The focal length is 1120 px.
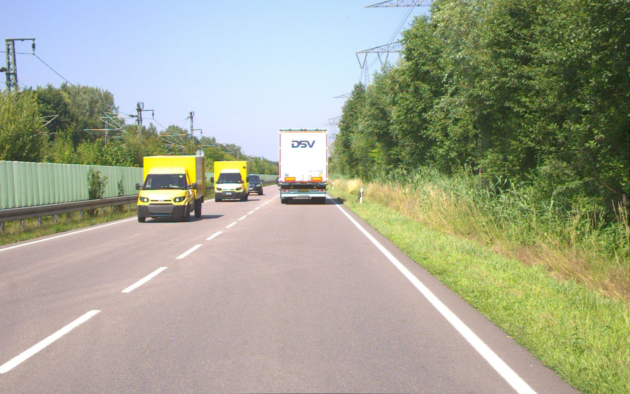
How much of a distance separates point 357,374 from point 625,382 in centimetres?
201

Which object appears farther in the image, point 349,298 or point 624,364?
point 349,298

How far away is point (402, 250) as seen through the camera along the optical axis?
23.0 meters

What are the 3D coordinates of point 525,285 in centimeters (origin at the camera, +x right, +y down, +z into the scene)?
(272, 117, 1438)

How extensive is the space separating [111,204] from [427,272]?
2380 cm

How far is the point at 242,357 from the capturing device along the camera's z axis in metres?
9.43

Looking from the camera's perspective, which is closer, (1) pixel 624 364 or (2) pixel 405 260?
(1) pixel 624 364

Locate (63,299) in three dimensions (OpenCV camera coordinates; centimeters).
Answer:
(-305, 130, 1374)

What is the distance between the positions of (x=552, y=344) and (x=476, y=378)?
1.58m

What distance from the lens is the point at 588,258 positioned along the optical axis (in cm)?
1760

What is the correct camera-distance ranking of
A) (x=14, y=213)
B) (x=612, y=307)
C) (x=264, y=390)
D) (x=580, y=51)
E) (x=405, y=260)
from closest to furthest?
(x=264, y=390)
(x=612, y=307)
(x=405, y=260)
(x=580, y=51)
(x=14, y=213)

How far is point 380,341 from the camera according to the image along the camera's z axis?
10.3m

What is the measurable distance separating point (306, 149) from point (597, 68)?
34.0 meters

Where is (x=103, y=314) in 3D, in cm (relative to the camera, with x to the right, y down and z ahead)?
(-229, 132, 1231)

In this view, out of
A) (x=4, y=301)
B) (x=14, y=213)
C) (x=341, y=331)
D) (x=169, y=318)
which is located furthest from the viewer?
(x=14, y=213)

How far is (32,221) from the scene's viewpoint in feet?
99.4

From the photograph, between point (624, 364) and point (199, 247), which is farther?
point (199, 247)

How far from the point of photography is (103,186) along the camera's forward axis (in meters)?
39.8

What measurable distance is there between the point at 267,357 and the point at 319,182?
48.8 m

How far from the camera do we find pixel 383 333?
35.8 ft

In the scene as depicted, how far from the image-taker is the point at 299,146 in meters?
58.2

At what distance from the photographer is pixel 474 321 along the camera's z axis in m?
11.8

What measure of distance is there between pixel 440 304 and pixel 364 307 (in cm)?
92
